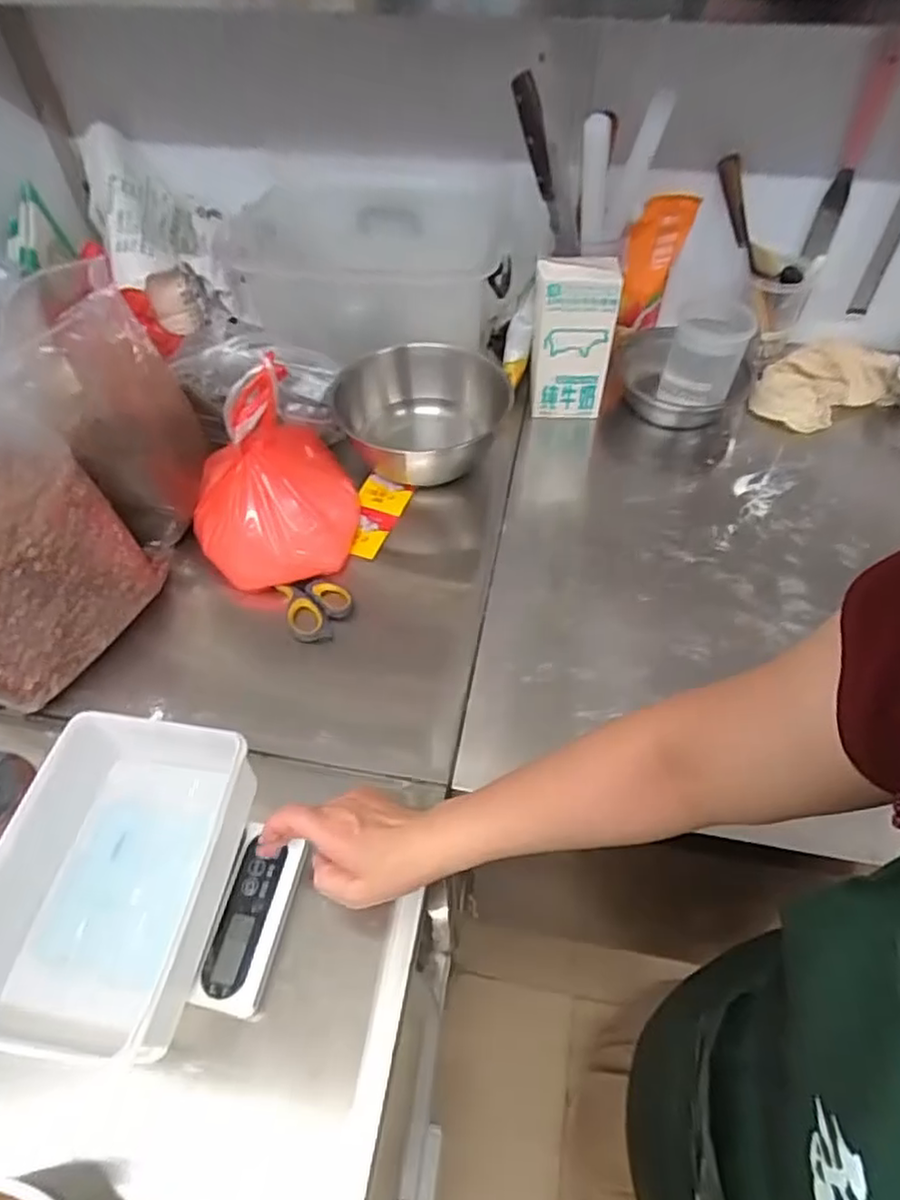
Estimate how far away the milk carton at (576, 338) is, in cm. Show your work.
Edge pixels: (581, 256), (571, 418)
True size ≈ 21.3 cm
Size in the image = √((581 − 571)² + (418 − 256)²) = 162 px
Focal length ≈ 660 px
Depth = focal length × true size ÷ size in the image = 660 × 21.3 ÷ 162 = 86.8 cm
